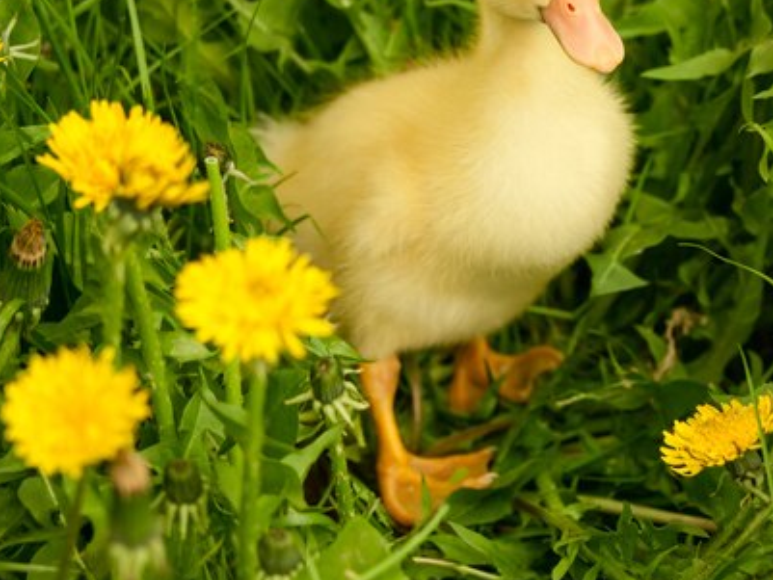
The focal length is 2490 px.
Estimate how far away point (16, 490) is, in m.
0.631
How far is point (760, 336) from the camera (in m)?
0.792
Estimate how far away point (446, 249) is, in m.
0.717
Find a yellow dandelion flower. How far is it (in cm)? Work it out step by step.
Position in the image: (122, 158)
Edge pixels: (49, 139), (207, 185)
Span in pixels = √((207 − 49)² + (185 − 139)²) = 165 px
Real span ≈ 3.5 cm
Distance from the camera = focal length × real span / span in pixels = 2490 × 3.5 / 165 = 52.8 cm
